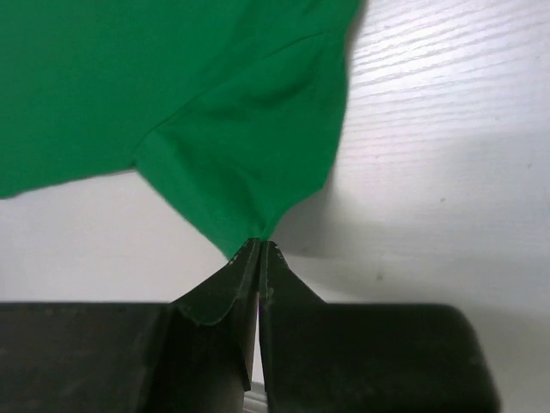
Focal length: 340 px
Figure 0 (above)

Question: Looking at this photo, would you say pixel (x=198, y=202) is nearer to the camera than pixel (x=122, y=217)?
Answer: Yep.

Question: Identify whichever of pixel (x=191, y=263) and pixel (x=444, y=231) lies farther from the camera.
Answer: Pixel (x=191, y=263).

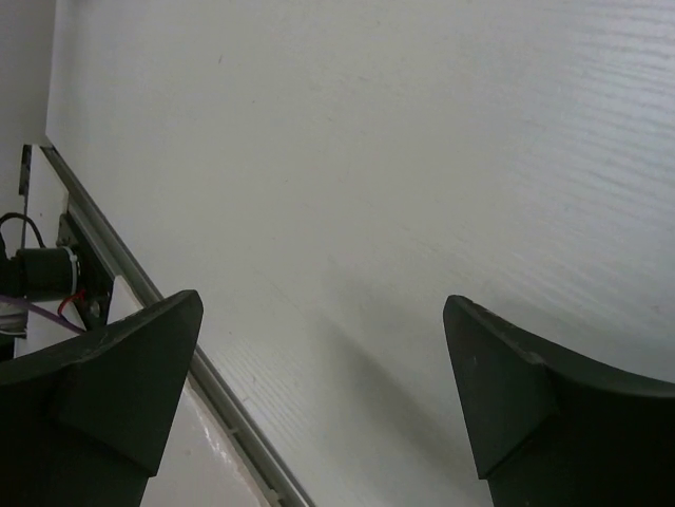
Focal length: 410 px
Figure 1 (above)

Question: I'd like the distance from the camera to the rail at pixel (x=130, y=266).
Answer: 0.413 metres.

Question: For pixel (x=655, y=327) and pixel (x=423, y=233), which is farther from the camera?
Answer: Pixel (x=423, y=233).

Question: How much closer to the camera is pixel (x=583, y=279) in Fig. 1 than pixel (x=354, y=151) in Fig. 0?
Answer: 0.060 metres.

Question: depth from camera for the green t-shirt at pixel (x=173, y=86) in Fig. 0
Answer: 0.250 metres.

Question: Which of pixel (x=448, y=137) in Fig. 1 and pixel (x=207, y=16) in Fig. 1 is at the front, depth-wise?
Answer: Pixel (x=448, y=137) in Fig. 1.

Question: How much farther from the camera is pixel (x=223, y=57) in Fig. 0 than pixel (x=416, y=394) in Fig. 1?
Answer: 0.037 metres.

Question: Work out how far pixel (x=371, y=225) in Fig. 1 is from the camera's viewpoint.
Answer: 0.201 metres.

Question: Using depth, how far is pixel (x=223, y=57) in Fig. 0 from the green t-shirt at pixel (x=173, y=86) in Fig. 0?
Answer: 0.049 metres.

